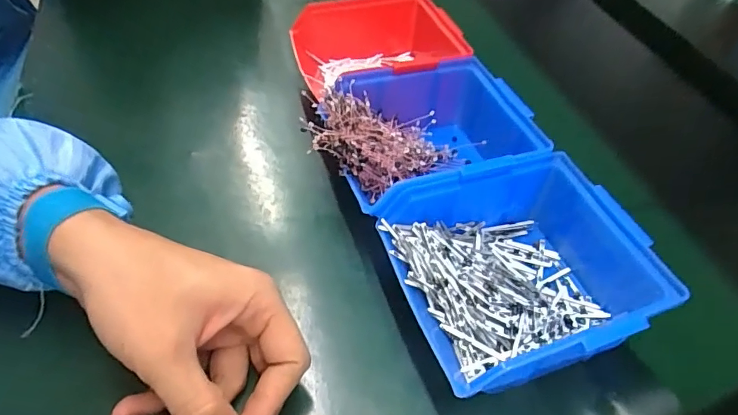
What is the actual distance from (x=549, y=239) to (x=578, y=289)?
43mm

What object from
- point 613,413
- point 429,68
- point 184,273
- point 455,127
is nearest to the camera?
point 184,273

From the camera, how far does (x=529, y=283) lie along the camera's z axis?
0.311m

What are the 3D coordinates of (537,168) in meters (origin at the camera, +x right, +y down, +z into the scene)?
(0.111, -0.026, 0.311)

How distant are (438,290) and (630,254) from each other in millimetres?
111

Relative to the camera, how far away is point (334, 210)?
355mm

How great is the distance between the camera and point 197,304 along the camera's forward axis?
0.712 feet

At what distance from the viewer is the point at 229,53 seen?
57.5 cm

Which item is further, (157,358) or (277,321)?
(277,321)

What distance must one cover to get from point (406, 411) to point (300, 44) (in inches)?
13.45

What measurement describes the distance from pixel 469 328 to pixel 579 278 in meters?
0.100

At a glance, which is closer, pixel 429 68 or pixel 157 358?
pixel 157 358

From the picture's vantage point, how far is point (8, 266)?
24.6 cm

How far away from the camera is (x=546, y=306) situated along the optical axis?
0.982 feet

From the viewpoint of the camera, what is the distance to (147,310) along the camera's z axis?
202 millimetres

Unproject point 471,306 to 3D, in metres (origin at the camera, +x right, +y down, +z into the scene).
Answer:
(0.063, 0.060, 0.285)

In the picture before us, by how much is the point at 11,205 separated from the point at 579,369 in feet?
1.071

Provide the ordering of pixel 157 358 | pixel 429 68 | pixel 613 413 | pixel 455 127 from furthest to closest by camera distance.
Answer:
pixel 455 127, pixel 429 68, pixel 613 413, pixel 157 358

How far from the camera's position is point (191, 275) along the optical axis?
0.727ft

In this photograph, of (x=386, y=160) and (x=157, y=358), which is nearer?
(x=157, y=358)

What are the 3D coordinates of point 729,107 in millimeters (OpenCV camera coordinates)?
(432, -120, 565)

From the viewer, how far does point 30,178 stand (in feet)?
0.794

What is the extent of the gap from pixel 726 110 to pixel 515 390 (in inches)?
20.01
